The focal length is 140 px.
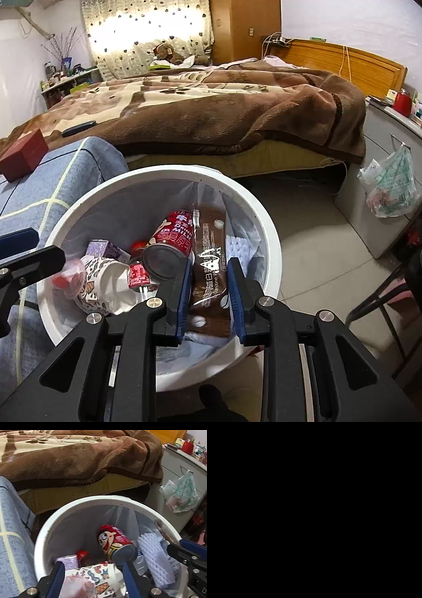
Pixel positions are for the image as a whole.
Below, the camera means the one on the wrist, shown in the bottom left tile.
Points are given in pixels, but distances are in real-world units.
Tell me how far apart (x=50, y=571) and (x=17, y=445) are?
30.26 inches

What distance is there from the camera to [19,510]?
34.0cm

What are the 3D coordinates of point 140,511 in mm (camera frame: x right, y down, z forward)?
(72, -5, 270)

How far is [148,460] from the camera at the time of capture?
78.9 cm

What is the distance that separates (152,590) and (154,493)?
0.987 m

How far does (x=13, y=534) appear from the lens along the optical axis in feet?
0.576

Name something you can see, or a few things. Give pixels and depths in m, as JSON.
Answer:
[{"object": "patterned paper cup", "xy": [95, 581], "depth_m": 0.158}, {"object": "grey cabinet", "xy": [171, 462], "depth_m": 0.790}, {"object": "white trash bin", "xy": [50, 536], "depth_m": 0.187}, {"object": "red milk can", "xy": [113, 540], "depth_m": 0.225}, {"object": "hanging plastic bag", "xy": [181, 492], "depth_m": 0.759}, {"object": "brown blanket", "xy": [61, 447], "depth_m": 0.557}]

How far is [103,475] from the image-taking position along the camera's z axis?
0.631 m

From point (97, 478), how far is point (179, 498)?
1.713 feet

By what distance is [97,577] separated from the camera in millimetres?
161

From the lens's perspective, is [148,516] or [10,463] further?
[10,463]

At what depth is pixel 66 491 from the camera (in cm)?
58.2

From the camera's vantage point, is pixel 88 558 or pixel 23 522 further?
pixel 23 522

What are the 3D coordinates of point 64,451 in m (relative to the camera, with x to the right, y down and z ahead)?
(-0.163, -0.274, 0.546)

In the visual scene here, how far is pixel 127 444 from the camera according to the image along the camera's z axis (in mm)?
707

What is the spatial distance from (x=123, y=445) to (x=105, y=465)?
0.205 metres

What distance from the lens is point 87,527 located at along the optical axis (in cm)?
26.5

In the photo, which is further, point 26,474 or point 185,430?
point 185,430
